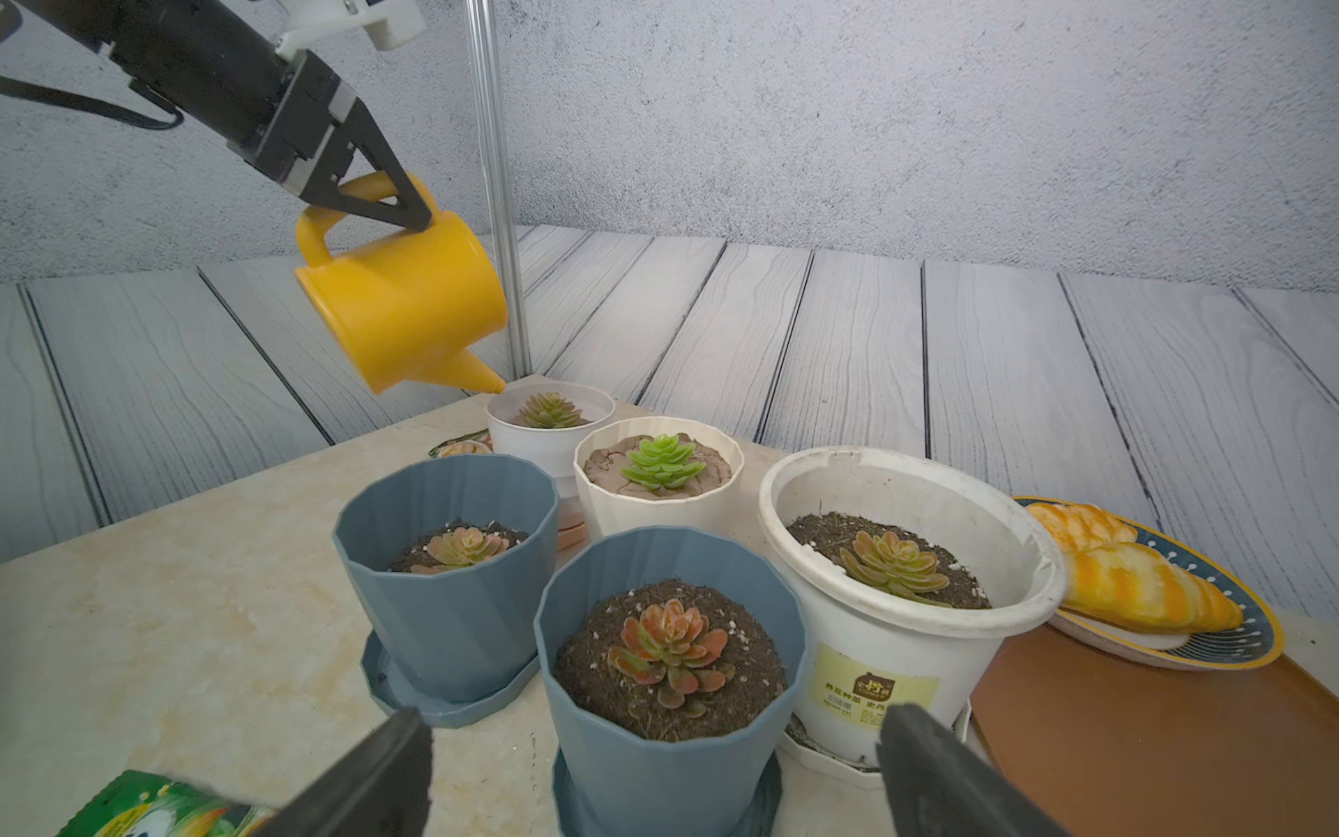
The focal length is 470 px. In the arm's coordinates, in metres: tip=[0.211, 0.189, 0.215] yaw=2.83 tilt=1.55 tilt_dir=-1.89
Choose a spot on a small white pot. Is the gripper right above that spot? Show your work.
Small white pot: at (895, 649)
Going straight down, the gripper lands: below the picture
Offset right in the picture ≈ 0.119 m
Offset up in the picture ≈ 0.104 m
Picture right, in the arm's axes = (cos(yaw), sin(yaw)) = (cos(2.83), sin(2.83)) = (-0.952, 0.307)
Picture up, in the arm's axes = (-sin(yaw), cos(yaw)) = (-0.307, -0.952)
Move = offset right × picture right + offset up × picture up = 0.119 × (-0.952, 0.307) + 0.104 × (-0.307, -0.952) = (-0.145, -0.062) m
New position = tip + move = (0.211, 0.189) + (-0.145, -0.062) = (0.066, 0.127) m
Length of the move = √((-0.145)² + (-0.062)²) = 0.158 m
Lined up (within 0.02 m)? 0.158 ≥ 0.02, so no
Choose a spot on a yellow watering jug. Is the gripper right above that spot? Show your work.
Yellow watering jug: at (406, 298)
Going straight down, the gripper lands: below the picture
Offset right in the picture ≈ -0.182 m
Offset up in the picture ≈ 0.279 m
Picture right, in the arm's axes = (cos(yaw), sin(yaw)) = (cos(2.83), sin(2.83)) = (-0.952, 0.307)
Picture up, in the arm's axes = (-sin(yaw), cos(yaw)) = (-0.307, -0.952)
Move = offset right × picture right + offset up × picture up = -0.182 × (-0.952, 0.307) + 0.279 × (-0.307, -0.952) = (0.088, -0.321) m
New position = tip + move = (0.211, 0.189) + (0.088, -0.321) = (0.299, -0.132) m
Length of the move = √(0.088² + (-0.321)²) = 0.333 m
Lined up (within 0.02 m)? 0.333 ≥ 0.02, so no
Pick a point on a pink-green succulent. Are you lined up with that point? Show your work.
Pink-green succulent: at (667, 652)
Going straight down, the gripper lands: below the picture
Offset right in the picture ≈ 0.004 m
Offset up in the picture ≈ 0.104 m
Picture right, in the arm's axes = (cos(yaw), sin(yaw)) = (cos(2.83), sin(2.83)) = (-0.952, 0.307)
Picture up, in the arm's axes = (-sin(yaw), cos(yaw)) = (-0.307, -0.952)
Move = offset right × picture right + offset up × picture up = 0.004 × (-0.952, 0.307) + 0.104 × (-0.307, -0.952) = (-0.036, -0.098) m
New position = tip + move = (0.211, 0.189) + (-0.036, -0.098) = (0.175, 0.091) m
Length of the move = √((-0.036)² + (-0.098)²) = 0.104 m
Lined up (within 0.02 m)? 0.104 ≥ 0.02, so no
